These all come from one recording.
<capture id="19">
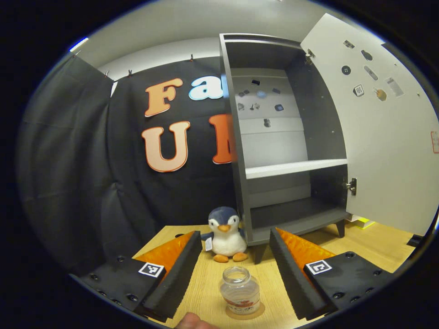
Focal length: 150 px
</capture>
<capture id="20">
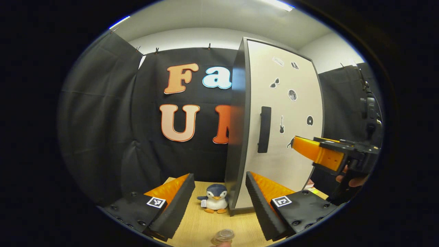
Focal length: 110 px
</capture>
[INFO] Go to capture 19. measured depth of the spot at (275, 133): 613 millimetres
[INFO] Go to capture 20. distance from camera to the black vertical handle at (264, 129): 278 millimetres
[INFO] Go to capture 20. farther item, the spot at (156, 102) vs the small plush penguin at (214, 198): The spot at (156, 102)
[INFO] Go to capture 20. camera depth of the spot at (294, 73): 308 millimetres
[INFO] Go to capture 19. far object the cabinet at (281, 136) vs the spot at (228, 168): The spot at (228, 168)
